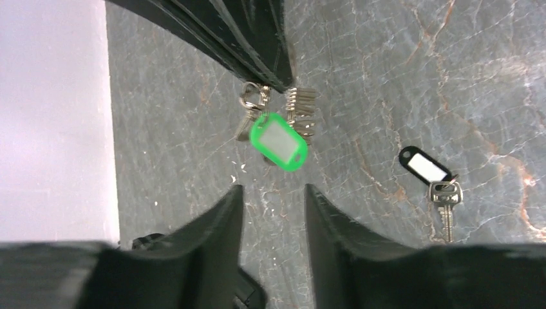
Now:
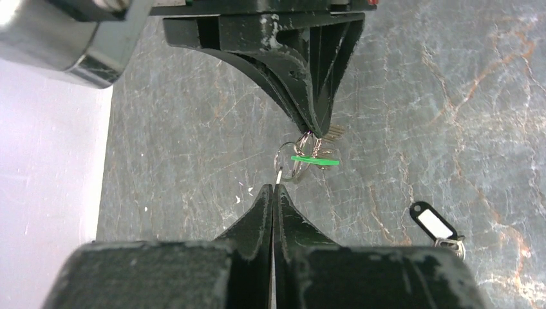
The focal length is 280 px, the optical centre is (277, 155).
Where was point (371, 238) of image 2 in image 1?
[364, 194]
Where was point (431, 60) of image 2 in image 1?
out of view
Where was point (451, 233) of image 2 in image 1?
[444, 174]
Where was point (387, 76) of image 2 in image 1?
[357, 19]
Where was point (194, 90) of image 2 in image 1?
[178, 79]
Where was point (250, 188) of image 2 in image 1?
[242, 165]
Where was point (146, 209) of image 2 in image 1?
[156, 203]
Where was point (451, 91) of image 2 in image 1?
[425, 19]
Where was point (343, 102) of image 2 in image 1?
[317, 58]
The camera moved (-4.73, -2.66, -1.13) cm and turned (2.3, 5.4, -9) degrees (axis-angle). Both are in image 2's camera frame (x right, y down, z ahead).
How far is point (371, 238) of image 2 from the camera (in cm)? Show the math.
Same point in image 1: (364, 194)
Lens distortion: small
Without the rotation = (364, 194) rotated by (-2.3, -5.4, 9) degrees = (329, 215)
Shift in x = 329 - 371 = -42 px
Pixels from centre = 329 - 277 = 52 px
Depth = (focal length * move right - pixels from centre * move ahead) / shift = (280 * (-4.73) - 52 * (-1.13)) / (-42) = (-1324.4 - (-58.76)) / (-42) = -1265.64 / (-42) = 30.1 cm
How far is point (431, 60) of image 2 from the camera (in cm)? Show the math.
Same point in image 1: out of view, so can't triangulate
Depth by eye ≈ 28.3 cm
